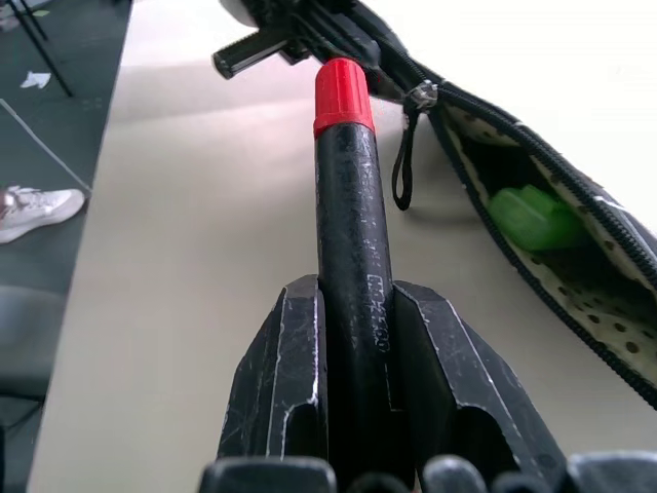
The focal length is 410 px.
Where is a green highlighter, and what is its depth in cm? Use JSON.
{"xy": [534, 218], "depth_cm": 17.0}
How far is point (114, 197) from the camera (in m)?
0.25
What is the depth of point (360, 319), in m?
0.08
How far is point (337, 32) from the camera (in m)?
0.18
